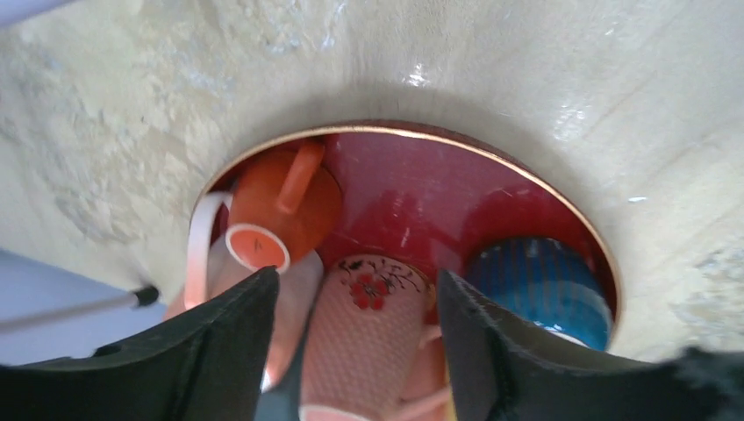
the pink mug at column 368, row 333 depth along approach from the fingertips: 17 mm.
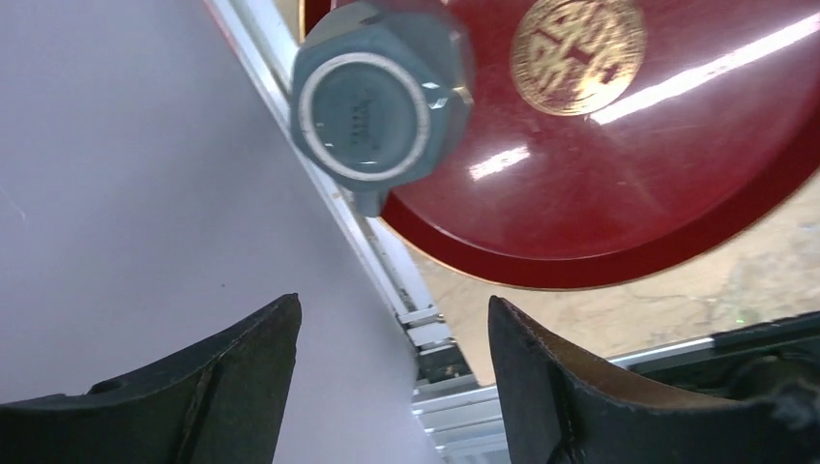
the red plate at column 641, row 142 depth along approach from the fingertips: 131 mm.
